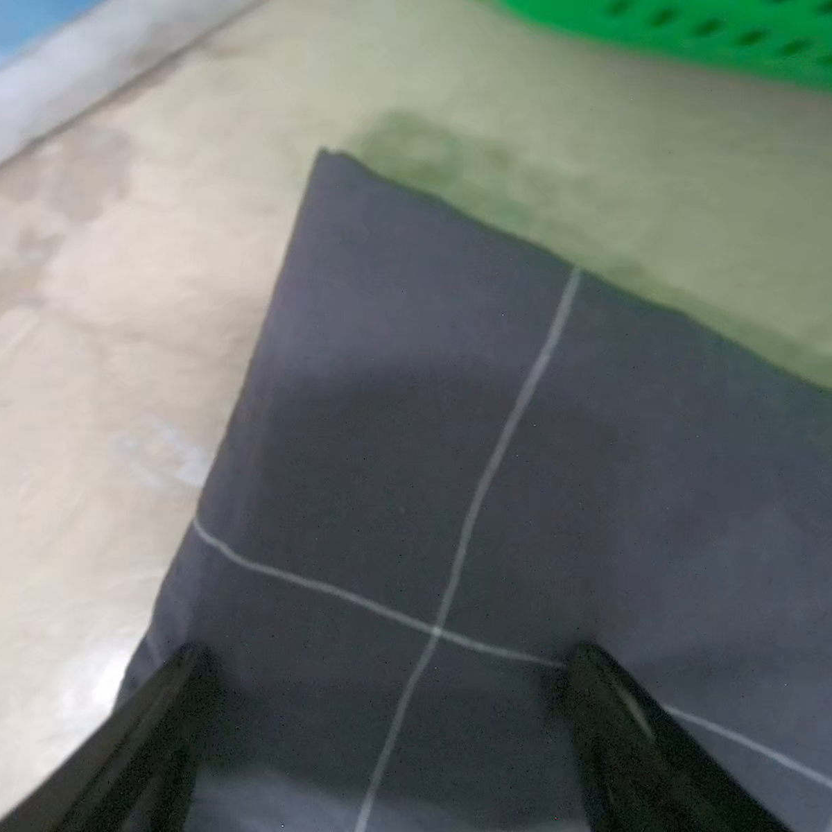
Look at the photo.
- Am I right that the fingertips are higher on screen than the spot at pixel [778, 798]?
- yes
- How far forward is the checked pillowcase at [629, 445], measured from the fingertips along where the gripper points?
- 2 cm
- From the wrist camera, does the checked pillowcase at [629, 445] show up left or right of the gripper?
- right
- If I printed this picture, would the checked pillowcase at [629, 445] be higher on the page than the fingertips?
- yes
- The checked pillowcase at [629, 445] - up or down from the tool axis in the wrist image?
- up
